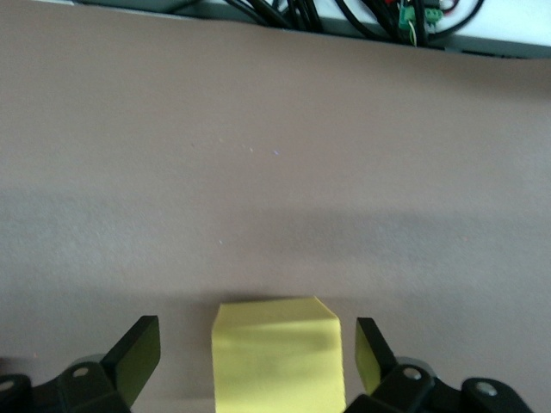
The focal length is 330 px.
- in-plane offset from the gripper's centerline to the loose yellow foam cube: 0.4 inches to the right; 0.2 inches down
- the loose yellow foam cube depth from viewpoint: 6.2 inches
